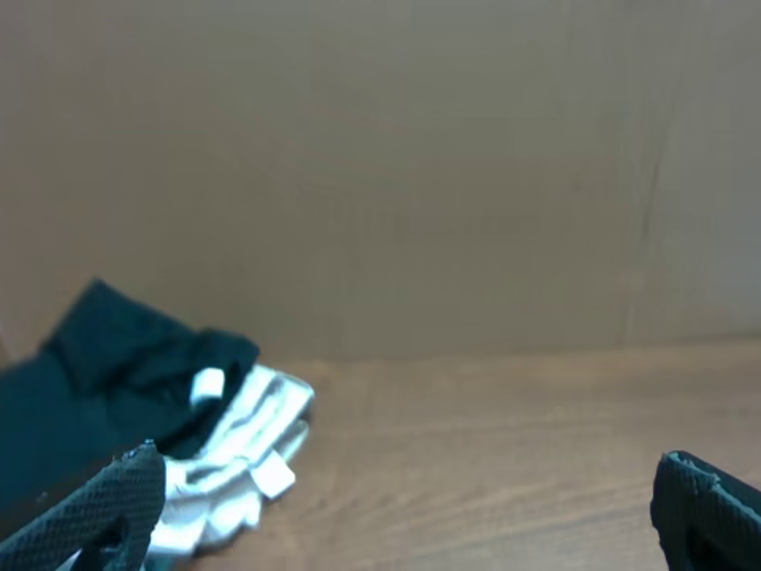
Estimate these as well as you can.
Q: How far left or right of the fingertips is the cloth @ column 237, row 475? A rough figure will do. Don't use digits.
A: fourteen centimetres to the left
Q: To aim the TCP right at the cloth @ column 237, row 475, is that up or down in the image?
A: down
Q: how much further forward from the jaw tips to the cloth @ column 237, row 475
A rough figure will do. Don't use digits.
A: twenty-four centimetres
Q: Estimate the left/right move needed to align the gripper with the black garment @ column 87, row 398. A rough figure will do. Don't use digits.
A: twenty-eight centimetres to the left
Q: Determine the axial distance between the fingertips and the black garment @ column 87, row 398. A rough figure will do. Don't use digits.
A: twenty-eight centimetres
